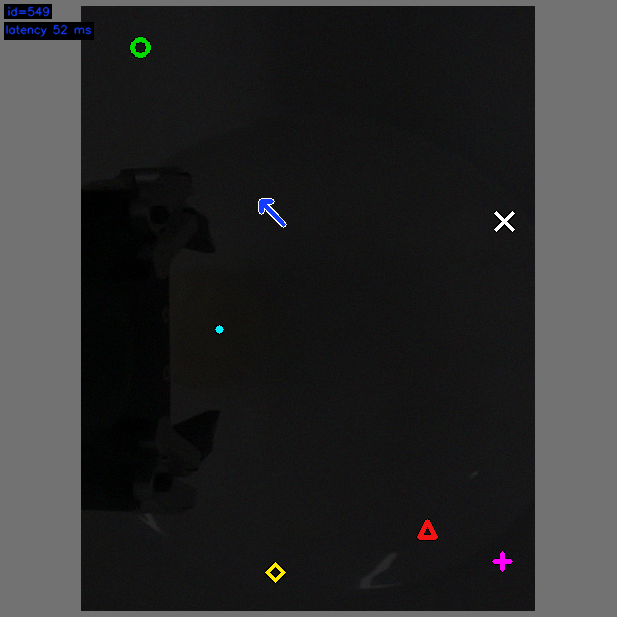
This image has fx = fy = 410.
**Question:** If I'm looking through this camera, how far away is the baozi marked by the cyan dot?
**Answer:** 27 centimeters

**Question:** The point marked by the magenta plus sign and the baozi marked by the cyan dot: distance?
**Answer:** 26 centimeters

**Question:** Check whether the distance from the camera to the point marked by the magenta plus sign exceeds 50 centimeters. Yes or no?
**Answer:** No

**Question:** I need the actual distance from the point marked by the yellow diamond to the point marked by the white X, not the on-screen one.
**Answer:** 29 centimeters

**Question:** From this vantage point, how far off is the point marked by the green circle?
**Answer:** 25 centimeters

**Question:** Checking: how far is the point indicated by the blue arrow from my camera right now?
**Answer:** 25 centimeters

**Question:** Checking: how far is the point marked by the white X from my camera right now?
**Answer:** 23 centimeters

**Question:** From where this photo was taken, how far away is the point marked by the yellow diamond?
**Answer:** 30 centimeters

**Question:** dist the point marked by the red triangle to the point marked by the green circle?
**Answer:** 36 centimeters

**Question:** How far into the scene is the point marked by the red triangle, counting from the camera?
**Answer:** 27 centimeters

